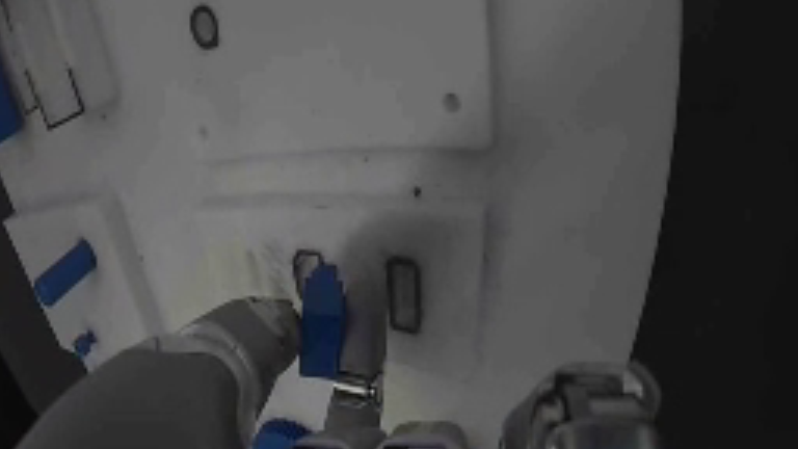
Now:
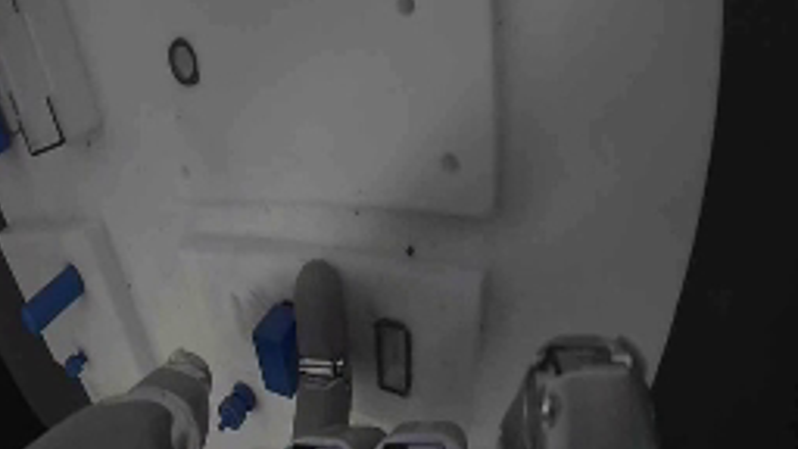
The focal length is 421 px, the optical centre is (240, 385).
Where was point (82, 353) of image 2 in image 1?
[91, 333]
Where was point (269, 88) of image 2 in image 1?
[286, 47]
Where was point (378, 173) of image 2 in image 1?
[387, 117]
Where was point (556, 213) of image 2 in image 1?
[547, 147]
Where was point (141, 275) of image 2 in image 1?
[154, 246]
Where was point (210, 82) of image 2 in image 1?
[229, 45]
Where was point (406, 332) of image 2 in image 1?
[416, 269]
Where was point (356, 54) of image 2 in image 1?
[366, 11]
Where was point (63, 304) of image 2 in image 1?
[74, 279]
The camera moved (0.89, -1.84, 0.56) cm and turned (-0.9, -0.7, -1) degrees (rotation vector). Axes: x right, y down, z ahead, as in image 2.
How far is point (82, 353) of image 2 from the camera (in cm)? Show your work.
Match in image 1: (91, 333)
Lens distortion: too large to triangulate
Estimated depth ≈ 29.4 cm
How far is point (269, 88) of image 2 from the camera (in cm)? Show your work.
Match in image 1: (286, 47)
Lens distortion: too large to triangulate
Estimated depth ≈ 10.6 cm
